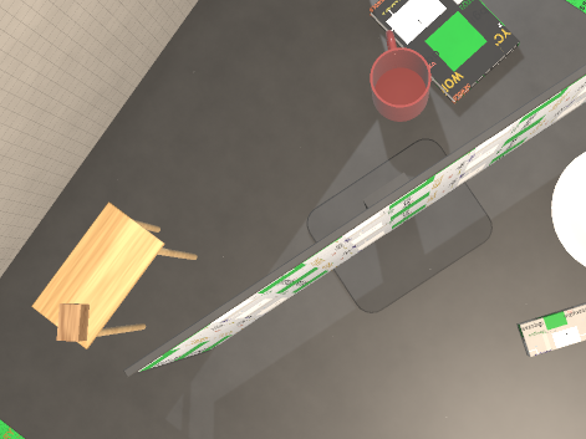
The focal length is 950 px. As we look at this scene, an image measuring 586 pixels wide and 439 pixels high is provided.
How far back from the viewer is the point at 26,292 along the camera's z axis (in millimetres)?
1380

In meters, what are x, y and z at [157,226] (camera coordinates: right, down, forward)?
(-0.191, 0.011, 1.351)

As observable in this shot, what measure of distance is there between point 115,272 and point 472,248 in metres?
0.490

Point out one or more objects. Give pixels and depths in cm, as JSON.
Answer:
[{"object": "book", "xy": [444, 26], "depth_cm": 131.7}, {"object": "mug", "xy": [399, 82], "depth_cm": 133.9}]

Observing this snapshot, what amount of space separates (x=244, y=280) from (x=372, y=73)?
1.121 ft

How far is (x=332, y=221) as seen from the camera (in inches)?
52.31

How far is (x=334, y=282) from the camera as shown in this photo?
133.2 centimetres

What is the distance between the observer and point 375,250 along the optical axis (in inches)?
51.94

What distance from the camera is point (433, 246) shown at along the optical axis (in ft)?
4.300

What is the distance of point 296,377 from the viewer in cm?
132.8

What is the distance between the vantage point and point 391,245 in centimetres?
131.7

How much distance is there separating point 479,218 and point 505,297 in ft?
0.378

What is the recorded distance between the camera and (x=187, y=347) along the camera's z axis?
3.241ft

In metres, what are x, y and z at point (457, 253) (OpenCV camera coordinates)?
(0.226, 0.046, 1.307)
